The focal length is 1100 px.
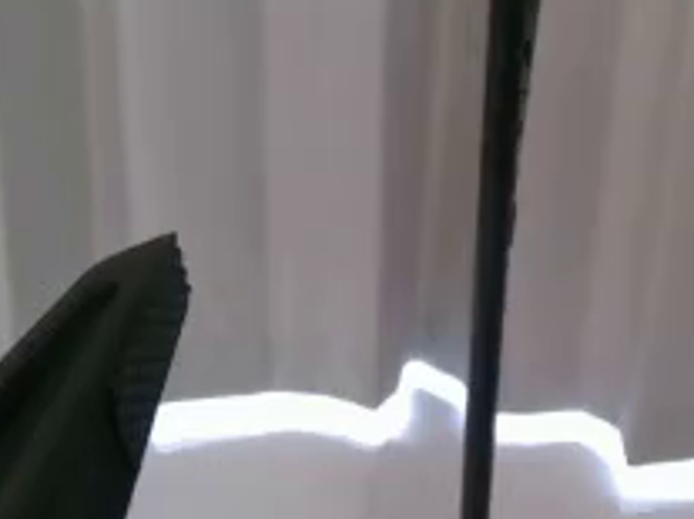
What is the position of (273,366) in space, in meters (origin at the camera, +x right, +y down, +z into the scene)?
(-0.085, 0.133, 1.351)

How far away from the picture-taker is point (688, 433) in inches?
47.92

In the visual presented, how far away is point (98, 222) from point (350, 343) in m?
0.320

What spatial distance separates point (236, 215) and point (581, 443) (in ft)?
1.578

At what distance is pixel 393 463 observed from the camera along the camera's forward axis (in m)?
1.281

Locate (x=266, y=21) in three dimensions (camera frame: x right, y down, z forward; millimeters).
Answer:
(-78, -244, 1160)

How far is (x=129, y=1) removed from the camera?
1.186 meters

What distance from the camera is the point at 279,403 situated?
1.357 metres

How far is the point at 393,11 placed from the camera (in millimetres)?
1118

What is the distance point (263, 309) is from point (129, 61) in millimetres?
318

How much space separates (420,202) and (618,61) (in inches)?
10.70

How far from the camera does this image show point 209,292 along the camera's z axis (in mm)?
1306

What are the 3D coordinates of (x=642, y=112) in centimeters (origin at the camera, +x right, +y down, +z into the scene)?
(30.1, -14.9, 108.4)

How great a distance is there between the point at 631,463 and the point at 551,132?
0.398m

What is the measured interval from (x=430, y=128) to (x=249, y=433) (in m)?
0.430

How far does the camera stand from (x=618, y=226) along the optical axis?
1140mm

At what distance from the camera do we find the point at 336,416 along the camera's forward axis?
1347mm

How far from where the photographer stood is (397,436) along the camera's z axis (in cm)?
132.0
